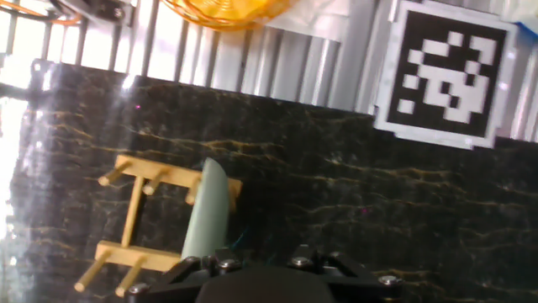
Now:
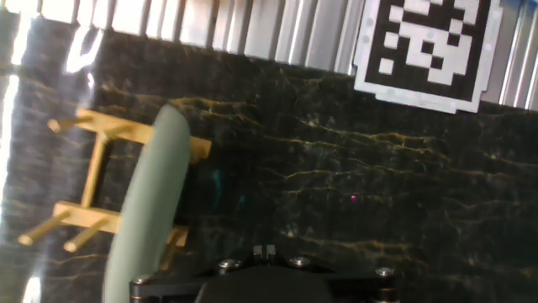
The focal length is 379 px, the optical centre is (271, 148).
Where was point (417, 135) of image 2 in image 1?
[434, 169]
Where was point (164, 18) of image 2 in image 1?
[196, 65]
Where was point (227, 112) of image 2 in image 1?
[255, 152]
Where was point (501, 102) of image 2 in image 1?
[515, 137]
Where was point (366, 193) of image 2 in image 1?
[387, 225]
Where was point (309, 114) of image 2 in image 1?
[333, 153]
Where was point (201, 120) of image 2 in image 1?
[230, 161]
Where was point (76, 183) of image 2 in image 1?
[114, 223]
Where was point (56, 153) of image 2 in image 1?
[96, 196]
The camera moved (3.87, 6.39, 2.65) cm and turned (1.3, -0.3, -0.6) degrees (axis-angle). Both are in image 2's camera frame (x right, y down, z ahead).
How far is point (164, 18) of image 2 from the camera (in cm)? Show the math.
In image 1: (196, 65)
Lens distortion: small
Corrected for the turn = (196, 65) rotated by (-1.3, 0.3, 0.6) degrees = (199, 73)
Parallax in y = 73 - 18 = 55 px
Pixels from centre = 73 - 148 = -75 px
Depth = (focal length * move down - pixels from centre * move ahead) / parallax = (379 * 6.39 - (-75) * 2.65) / 55 = (2421.81 - (-198.75)) / 55 = 2620.56 / 55 = 47.6 cm
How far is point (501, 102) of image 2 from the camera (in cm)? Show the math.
In image 1: (515, 137)
Lens distortion: small
Corrected for the turn = (515, 137) rotated by (-1.3, 0.3, 0.6) degrees = (518, 148)
Parallax in y = 148 - 102 = 46 px
Pixels from centre = 148 - 148 = 0 px
Depth = (focal length * move down - pixels from centre * move ahead) / parallax = (379 * 6.39 - 0 * 2.65) / 46 = (2421.81 - 0) / 46 = 2421.81 / 46 = 52.6 cm
